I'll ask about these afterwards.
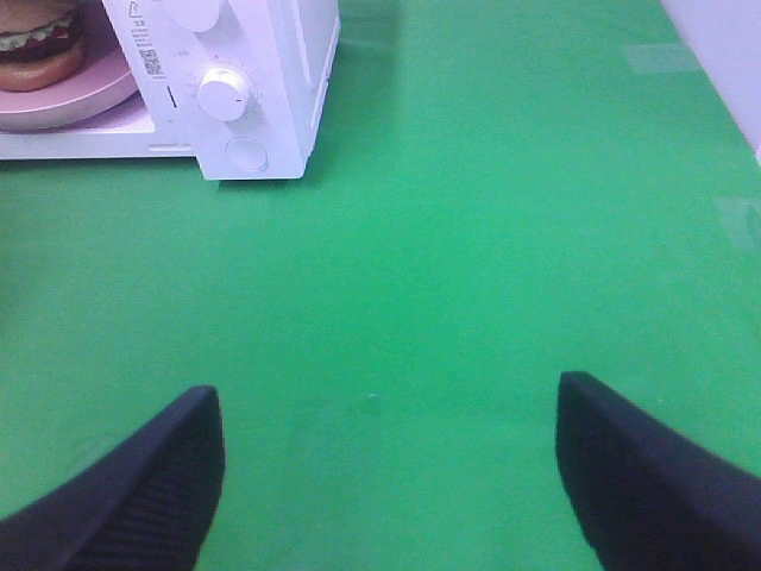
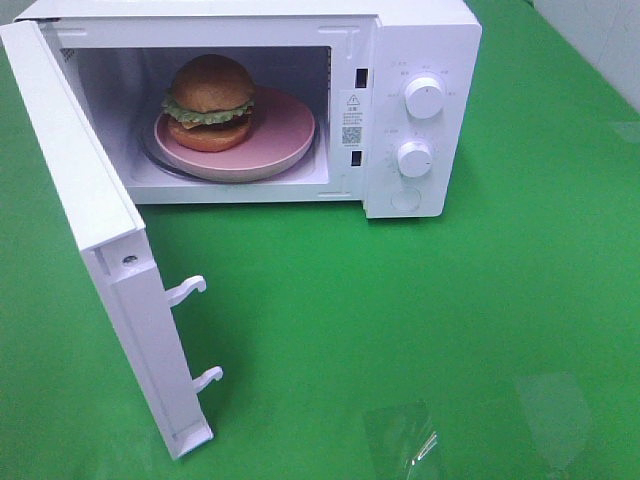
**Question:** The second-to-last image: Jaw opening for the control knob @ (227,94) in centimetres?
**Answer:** 3.6 centimeters

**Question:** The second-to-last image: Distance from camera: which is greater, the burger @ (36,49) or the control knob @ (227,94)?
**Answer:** The burger

